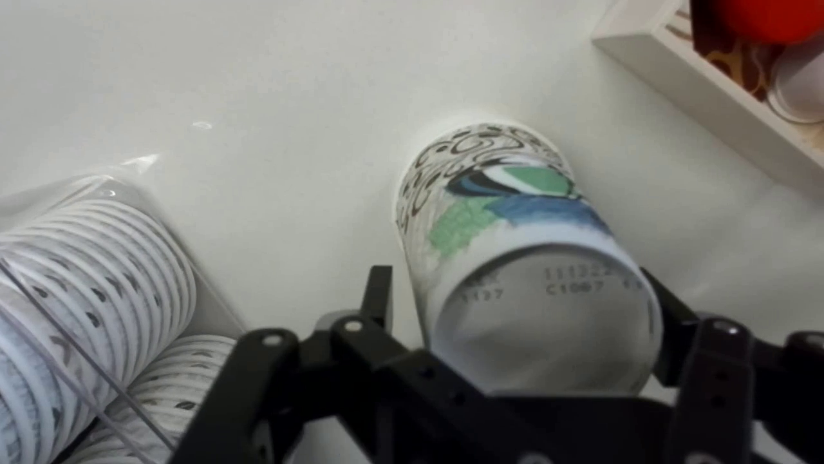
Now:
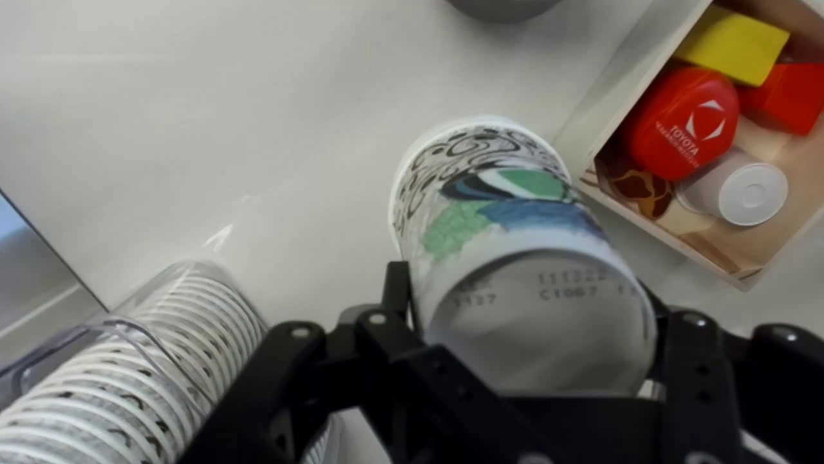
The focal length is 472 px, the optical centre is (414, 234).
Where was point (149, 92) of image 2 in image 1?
out of view
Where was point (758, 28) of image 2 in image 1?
out of view
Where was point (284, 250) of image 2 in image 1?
[229, 166]
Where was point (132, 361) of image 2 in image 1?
out of view
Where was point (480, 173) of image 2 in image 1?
moved
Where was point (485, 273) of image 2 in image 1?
moved
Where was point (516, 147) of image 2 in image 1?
moved
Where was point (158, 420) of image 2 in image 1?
out of view
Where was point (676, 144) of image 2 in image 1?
out of view
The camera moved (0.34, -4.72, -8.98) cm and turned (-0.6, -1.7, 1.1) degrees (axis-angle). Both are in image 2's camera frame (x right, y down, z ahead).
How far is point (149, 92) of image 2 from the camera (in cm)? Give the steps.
Match in image 1: out of view, so can't triangulate
Depth ~ 30.1 cm
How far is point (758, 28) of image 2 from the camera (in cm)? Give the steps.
Match in image 1: out of view, so can't triangulate
Depth ~ 25.1 cm
